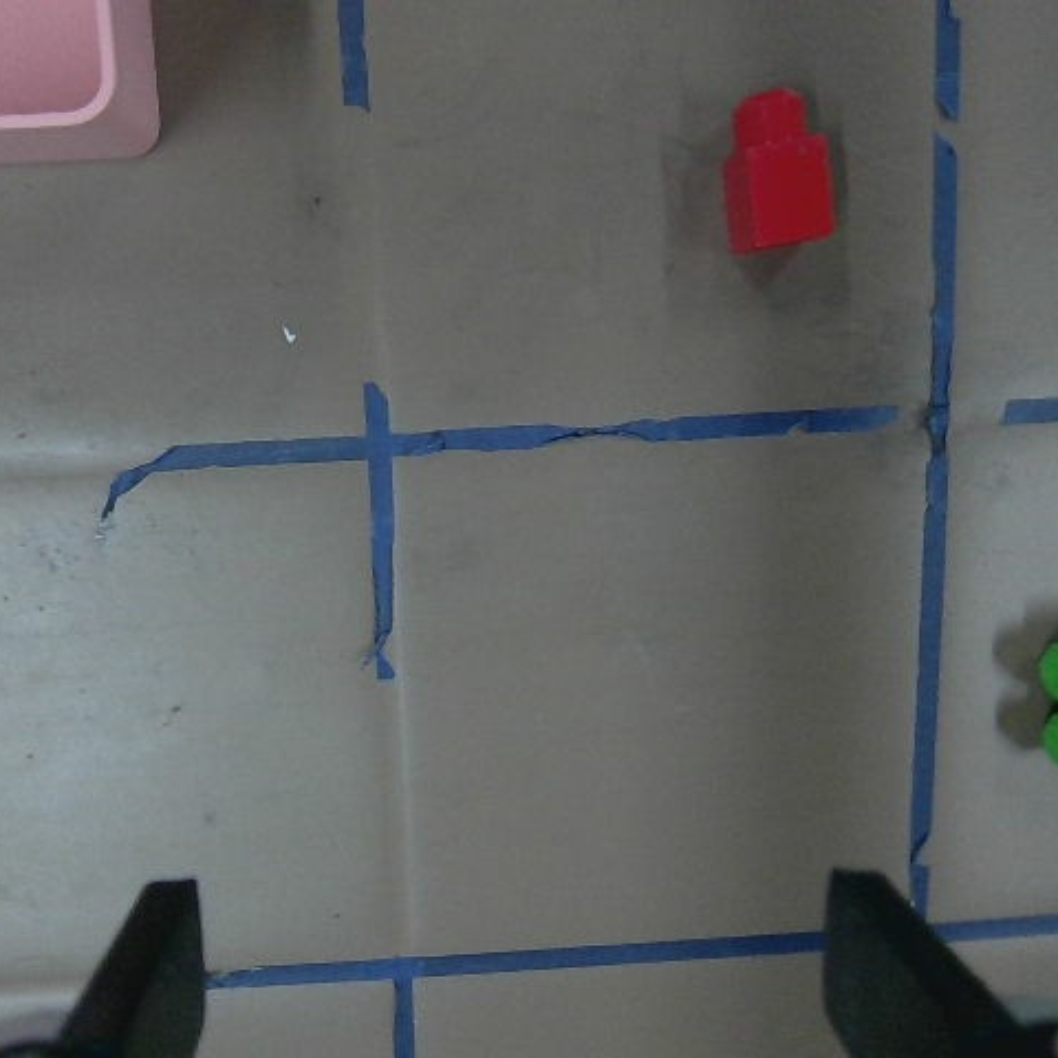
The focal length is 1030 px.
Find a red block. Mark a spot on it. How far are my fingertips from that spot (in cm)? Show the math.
Where the fingertips would meet: at (507, 898), depth ≈ 16.0 cm
Red block: at (776, 170), depth ≈ 38.3 cm
Ahead = object depth - fingertip depth = 38.3 - 16.0 = 22.3 cm
Right of the fingertips ≈ 11.7 cm
Down from the fingertips ≈ -19.2 cm
Total distance = √(ahead² + right² + down²) = √(22.3² + 11.7² + (-19.2)²) = 31.7 cm
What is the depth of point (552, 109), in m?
0.408
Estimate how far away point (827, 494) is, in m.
0.438
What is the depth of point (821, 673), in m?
0.452
